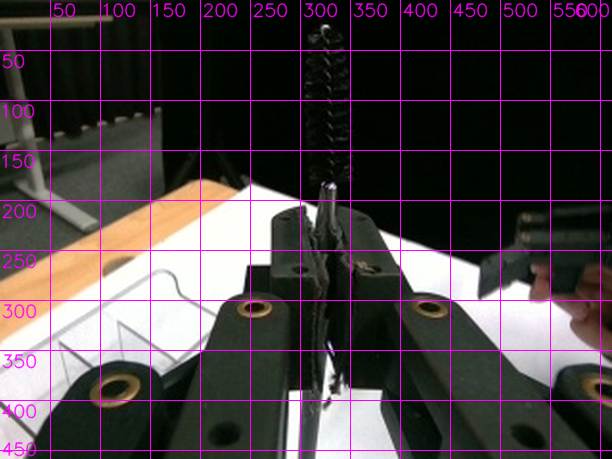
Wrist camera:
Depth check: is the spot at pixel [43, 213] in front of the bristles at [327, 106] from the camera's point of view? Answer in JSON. {"answer": false}
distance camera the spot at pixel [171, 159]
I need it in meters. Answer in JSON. {"answer_m": 1.52}
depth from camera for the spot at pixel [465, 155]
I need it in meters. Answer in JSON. {"answer_m": 1.00}
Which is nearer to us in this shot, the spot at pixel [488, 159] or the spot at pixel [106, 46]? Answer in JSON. {"answer": "spot at pixel [488, 159]"}
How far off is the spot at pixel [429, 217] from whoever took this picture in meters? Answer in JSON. {"answer_m": 1.11}
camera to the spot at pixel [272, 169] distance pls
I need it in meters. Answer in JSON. {"answer_m": 1.36}
